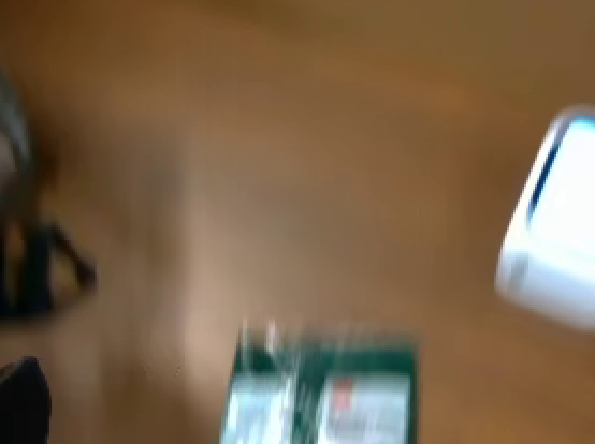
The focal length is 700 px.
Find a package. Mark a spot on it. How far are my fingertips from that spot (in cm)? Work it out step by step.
Where the fingertips would meet: at (382, 400), depth: about 9.5 cm
Package: at (316, 442), depth: about 49.9 cm
Ahead = object depth - fingertip depth = 49.9 - 9.5 = 40.4 cm
Right of the fingertips: about -4.8 cm
Down from the fingertips: about 18.0 cm
Total distance = sqrt(ahead^2 + right^2 + down^2) = sqrt(40.4^2 + (-4.8)^2 + 18.0^2) = 44.5 cm
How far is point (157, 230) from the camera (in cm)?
63.5
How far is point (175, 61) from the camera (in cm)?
78.7
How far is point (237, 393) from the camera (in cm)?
52.7
